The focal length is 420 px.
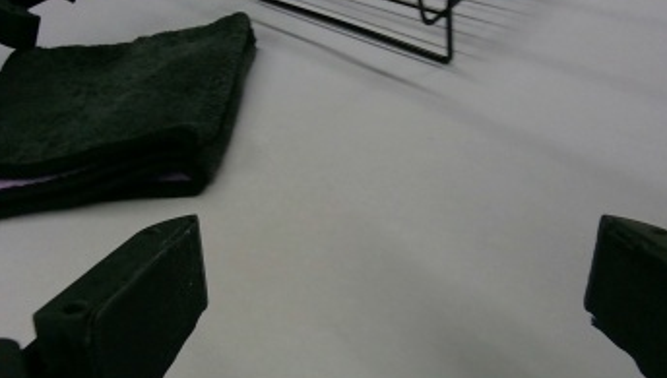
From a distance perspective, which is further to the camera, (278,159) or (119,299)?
(278,159)

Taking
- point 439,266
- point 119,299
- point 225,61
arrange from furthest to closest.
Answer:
point 225,61 > point 439,266 > point 119,299

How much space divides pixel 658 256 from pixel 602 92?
17.4cm

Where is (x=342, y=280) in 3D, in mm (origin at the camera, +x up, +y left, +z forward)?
(-38, -4, 175)

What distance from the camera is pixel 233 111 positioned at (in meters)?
0.269

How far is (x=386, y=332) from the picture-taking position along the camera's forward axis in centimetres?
15.7

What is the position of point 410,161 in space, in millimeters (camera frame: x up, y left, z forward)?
(13, -38, 209)

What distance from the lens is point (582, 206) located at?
0.172 m

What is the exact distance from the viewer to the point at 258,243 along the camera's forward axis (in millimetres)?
198

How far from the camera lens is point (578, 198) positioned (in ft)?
0.573

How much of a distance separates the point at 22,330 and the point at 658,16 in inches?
14.76

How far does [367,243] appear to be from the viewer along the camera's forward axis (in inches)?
7.25

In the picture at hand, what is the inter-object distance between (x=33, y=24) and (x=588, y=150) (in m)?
0.299

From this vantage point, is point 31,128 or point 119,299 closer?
point 119,299

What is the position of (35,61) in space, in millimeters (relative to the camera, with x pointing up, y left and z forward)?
(94, 219, 325)

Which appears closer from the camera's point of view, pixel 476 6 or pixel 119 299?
pixel 119 299

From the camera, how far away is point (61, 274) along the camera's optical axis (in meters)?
0.213

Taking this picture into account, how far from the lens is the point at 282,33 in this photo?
320 millimetres

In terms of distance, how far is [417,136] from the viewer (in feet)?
0.720

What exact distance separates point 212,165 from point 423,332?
0.481ft

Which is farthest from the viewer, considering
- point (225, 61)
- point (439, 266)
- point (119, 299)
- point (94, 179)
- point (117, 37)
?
point (117, 37)

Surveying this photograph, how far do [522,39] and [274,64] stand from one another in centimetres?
16.1

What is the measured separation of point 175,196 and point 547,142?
0.193 m
